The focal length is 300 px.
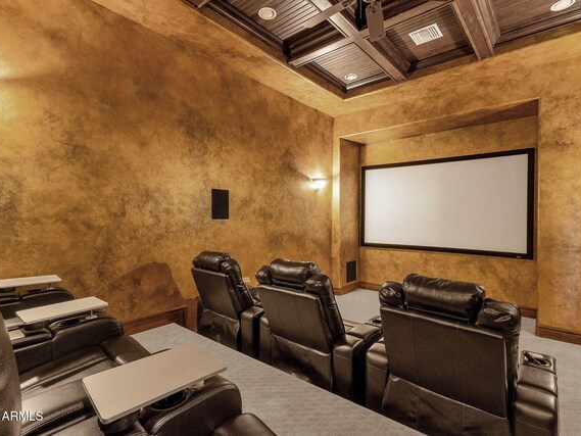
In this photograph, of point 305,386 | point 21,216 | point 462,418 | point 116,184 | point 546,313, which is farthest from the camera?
point 546,313

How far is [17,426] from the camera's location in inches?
26.3

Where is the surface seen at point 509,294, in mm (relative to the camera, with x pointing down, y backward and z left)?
(1200, -4666, -3420)

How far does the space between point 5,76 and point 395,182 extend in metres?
5.54

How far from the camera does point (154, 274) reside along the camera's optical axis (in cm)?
338

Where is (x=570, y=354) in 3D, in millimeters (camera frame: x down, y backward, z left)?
(1471, -3191, -3007)

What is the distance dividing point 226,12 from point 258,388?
11.5 ft

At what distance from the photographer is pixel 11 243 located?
2508 millimetres

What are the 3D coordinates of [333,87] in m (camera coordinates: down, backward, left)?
(-2.10, -4.86, -0.69)

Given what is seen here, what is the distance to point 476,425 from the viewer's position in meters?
1.49

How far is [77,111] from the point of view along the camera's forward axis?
285 cm

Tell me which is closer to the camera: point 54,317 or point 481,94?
point 54,317

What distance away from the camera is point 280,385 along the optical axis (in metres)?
2.08

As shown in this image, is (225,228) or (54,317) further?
(225,228)

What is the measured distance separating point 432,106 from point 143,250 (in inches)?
181

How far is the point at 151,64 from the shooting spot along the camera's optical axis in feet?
11.0

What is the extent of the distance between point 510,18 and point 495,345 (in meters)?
3.62

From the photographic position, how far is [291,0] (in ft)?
9.88

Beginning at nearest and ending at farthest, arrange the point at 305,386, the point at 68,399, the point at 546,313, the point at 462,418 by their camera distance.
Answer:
the point at 68,399 → the point at 462,418 → the point at 305,386 → the point at 546,313

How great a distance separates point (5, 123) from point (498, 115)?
5838mm

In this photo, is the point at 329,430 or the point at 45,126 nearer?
the point at 329,430

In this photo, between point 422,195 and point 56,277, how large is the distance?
536 centimetres

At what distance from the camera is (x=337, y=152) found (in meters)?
5.91
